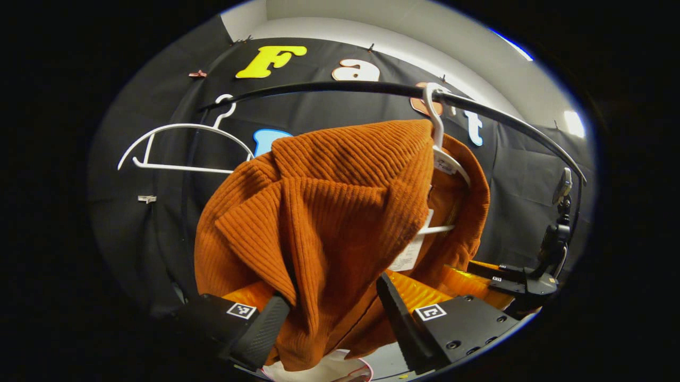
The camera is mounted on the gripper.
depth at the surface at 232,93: 526mm
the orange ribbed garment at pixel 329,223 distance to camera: 100mm
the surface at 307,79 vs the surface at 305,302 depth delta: 481mm
